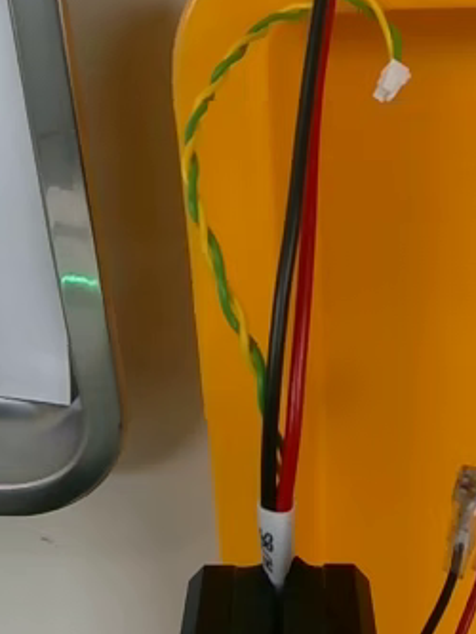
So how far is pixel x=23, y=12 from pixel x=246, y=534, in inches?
Straight line: 4.8in.
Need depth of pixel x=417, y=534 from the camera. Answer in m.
The depth is 0.242m.
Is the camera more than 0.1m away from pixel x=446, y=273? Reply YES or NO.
YES
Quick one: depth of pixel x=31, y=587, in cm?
It's roughly 28.3cm from the lens.
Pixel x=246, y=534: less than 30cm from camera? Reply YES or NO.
YES
